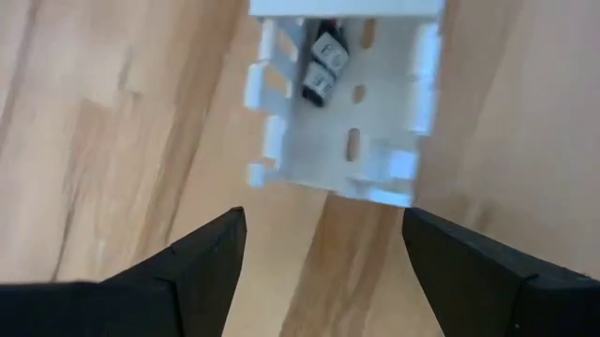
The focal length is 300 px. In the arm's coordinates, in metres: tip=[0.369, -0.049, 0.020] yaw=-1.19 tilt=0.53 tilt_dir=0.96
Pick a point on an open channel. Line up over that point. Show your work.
Open channel: at (347, 140)
Spot straight below the gripper: (341, 220)
Error right in the image ≈ 0.004 m
Error up in the image ≈ 0.033 m
Image right, in the arm's axes = (cos(yaw), sin(yaw)) = (cos(-1.19), sin(-1.19)) = (0.372, -0.928)
Image up, in the arm's axes = (-sin(yaw), cos(yaw)) = (0.928, 0.372)
Move = error right × image right + error up × image up = 0.004 × (0.372, -0.928) + 0.033 × (0.928, 0.372) = (0.032, 0.009) m
Target = tip + move = (0.369, -0.049) + (0.032, 0.009) = (0.401, -0.040) m
Length of the move = √(0.032² + 0.009²) = 0.033 m
Lined up to begin with (within 0.02 m)? 0.033 ≥ 0.02, so no
